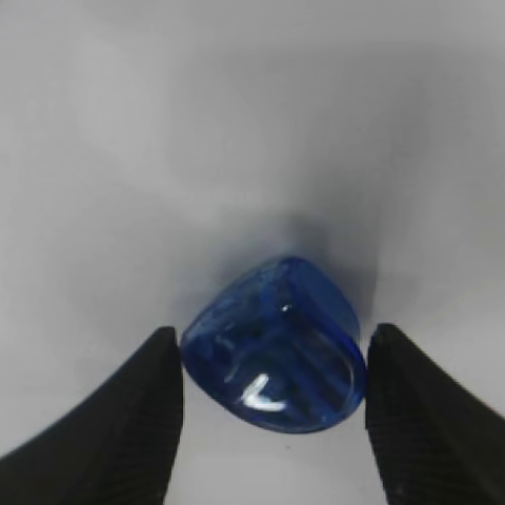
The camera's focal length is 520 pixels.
Q: More than 2.2in wide: is that true of the blue sharpener?
A: Nope
Q: How far back from the lens is the blue sharpener, in inches? Leave out the unit.
A: 5
